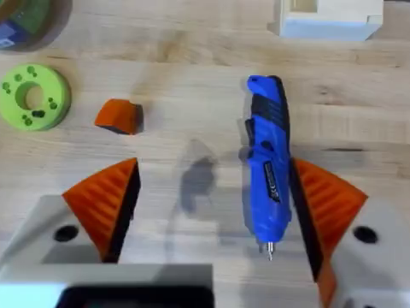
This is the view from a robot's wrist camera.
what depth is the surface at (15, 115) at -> Roughly 40.5 cm from the viewpoint.
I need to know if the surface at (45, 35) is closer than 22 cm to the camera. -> Nope
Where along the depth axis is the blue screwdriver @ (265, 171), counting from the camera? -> 36.9 cm.
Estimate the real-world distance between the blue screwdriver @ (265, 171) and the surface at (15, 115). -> They're about 32.6 cm apart.
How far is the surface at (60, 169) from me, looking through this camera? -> The depth is 42.0 cm.
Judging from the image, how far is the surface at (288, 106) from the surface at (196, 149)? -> I get 13.0 cm.
